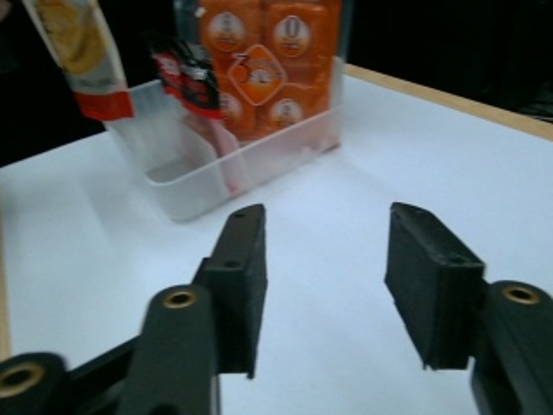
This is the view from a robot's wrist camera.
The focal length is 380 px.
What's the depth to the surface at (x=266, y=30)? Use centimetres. 37.9 centimetres
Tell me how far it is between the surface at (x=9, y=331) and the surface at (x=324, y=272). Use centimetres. 24.1 centimetres
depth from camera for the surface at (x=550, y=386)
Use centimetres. 4.6 centimetres
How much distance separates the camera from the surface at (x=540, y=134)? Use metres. 0.411 metres
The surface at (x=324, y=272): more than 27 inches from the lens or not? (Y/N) N
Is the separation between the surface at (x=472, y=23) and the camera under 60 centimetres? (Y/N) N
